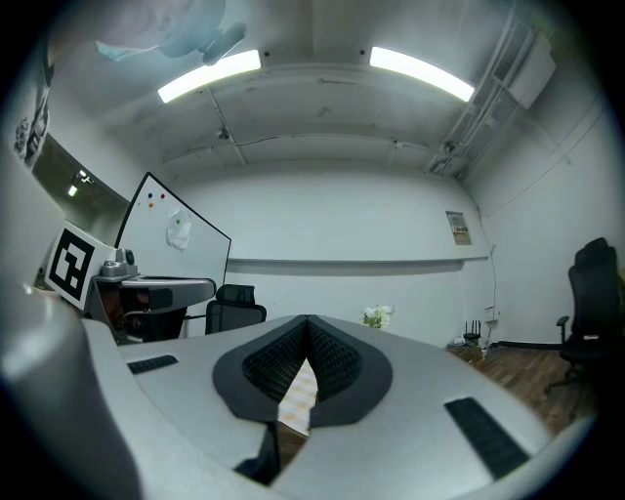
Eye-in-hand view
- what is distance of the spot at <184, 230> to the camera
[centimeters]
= 94
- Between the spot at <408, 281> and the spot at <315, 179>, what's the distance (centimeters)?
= 182
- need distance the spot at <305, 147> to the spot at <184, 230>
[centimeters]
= 189
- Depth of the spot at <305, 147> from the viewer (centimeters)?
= 194
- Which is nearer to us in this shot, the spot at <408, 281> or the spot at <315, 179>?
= spot at <408, 281>
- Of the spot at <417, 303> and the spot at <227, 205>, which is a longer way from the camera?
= spot at <227, 205>
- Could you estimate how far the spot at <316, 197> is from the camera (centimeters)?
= 186
